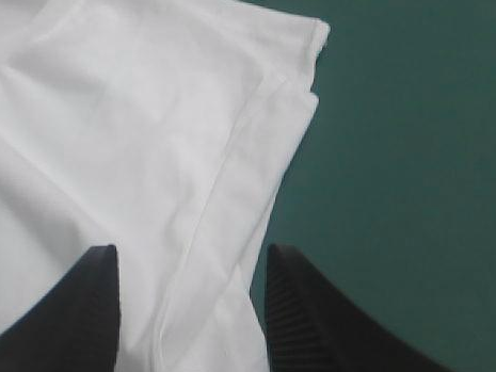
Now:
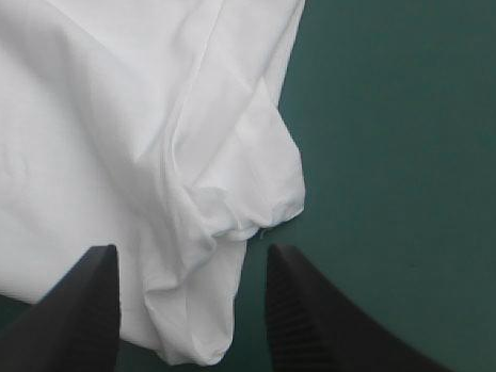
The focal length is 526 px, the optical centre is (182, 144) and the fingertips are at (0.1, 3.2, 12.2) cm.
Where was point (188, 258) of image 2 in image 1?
out of view
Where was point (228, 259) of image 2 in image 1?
out of view
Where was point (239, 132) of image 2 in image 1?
[216, 313]
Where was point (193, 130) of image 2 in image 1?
[177, 321]
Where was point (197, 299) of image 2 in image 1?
out of view
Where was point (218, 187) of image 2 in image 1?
out of view
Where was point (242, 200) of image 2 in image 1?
out of view
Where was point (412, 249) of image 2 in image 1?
out of view
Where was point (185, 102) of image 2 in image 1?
[172, 296]
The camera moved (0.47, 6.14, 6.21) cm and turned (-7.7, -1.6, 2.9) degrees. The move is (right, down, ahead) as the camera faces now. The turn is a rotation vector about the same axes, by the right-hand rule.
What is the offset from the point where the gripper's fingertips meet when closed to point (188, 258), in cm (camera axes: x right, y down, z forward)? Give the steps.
In image 1: out of view, so can't triangulate
Estimated depth ≈ 21.1 cm
Right of the camera = (x - centre x) * depth / focal length = (188 - 182) * 21.1 / 526 = 0.2 cm
Down from the camera = (y - centre y) * depth / focal length = (258 - 144) * 21.1 / 526 = 4.6 cm
Offset = (right, down, depth) - fingertips = (0.2, 4.6, 21.1) - (0.1, 3.2, 12.2) = (0.1, 1.4, 8.9) cm
Would closing now pinch that exact spot? no
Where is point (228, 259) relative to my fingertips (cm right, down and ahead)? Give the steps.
In image 1: out of view, so can't triangulate
Estimated depth ≈ 23.0 cm
Right of the camera = (x - centre x) * depth / focal length = (228 - 182) * 23.0 / 526 = 2.0 cm
Down from the camera = (y - centre y) * depth / focal length = (259 - 144) * 23.0 / 526 = 5.0 cm
Offset = (right, down, depth) - fingertips = (2.0, 5.0, 23.0) - (0.1, 3.2, 12.2) = (1.9, 1.8, 10.8) cm
Would closing now pinch that exact spot? no
